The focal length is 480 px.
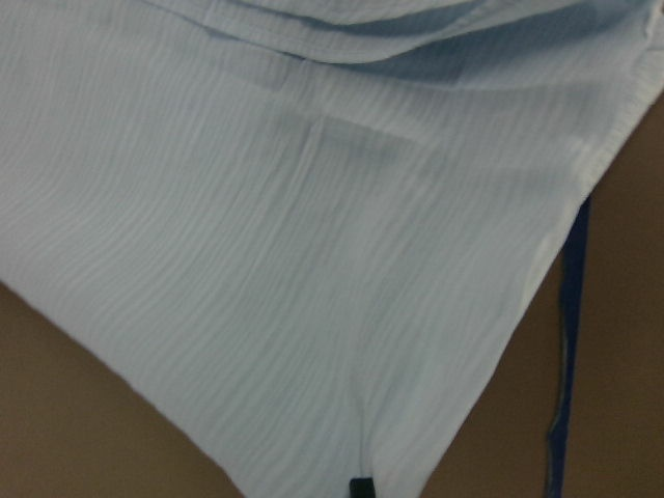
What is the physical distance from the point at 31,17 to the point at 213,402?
25.0 centimetres

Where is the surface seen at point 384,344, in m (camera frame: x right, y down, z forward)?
(0.022, 0.042, 0.208)

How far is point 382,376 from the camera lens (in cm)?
20.1

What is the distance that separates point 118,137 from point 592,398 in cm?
27.2

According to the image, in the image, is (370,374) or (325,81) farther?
(325,81)

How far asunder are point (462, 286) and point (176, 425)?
157 millimetres

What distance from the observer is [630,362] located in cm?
20.6

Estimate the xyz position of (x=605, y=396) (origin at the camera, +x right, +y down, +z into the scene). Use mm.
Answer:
(118, 65, 207)

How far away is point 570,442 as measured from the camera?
210mm

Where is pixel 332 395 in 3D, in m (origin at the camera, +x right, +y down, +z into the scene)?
(0.000, 0.065, 0.210)

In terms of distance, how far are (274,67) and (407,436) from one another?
0.609 feet

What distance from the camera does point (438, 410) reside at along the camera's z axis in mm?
185

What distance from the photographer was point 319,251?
0.238m

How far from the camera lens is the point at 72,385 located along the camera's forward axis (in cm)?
26.9

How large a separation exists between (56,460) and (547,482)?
0.258 m

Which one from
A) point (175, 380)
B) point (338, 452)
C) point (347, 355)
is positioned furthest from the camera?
point (175, 380)

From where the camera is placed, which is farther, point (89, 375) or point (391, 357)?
point (89, 375)

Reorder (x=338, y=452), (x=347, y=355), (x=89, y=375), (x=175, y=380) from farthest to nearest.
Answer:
(x=89, y=375), (x=175, y=380), (x=347, y=355), (x=338, y=452)

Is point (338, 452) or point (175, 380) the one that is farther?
point (175, 380)

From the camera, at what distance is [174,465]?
25.2cm

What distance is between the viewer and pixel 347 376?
0.210 metres

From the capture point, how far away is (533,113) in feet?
0.715

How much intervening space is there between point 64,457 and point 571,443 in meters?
0.264
